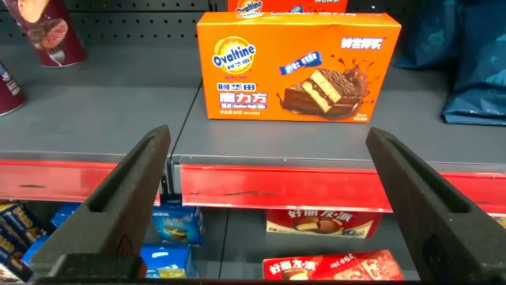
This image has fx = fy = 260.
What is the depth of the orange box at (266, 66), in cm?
24.5
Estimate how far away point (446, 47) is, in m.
0.340
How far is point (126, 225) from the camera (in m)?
0.077
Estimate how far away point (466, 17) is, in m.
0.301
